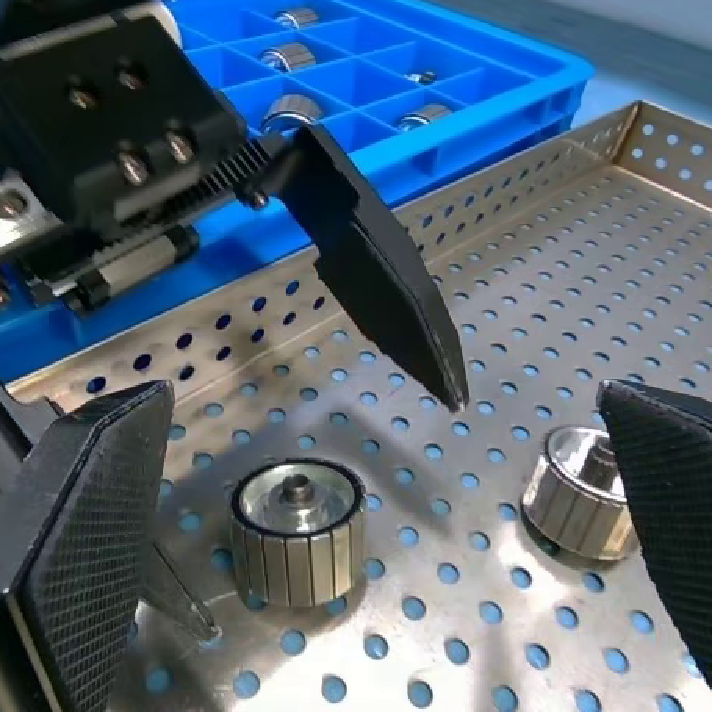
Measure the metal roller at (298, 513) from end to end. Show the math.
True size: about 3.7 cm
Opposite edges: (298, 460), (298, 606)
Size in the image = 606 - 460 = 146 px
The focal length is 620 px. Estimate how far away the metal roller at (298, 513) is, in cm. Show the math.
Distance = focal length * true size / size in the image = 620 * 3.7 / 146 = 15.7 cm
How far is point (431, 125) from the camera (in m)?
0.255
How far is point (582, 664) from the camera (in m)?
0.163
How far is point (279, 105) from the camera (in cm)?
30.3
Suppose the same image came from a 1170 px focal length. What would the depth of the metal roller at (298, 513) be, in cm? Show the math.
Distance = focal length * true size / size in the image = 1170 * 3.7 / 146 = 29.7 cm
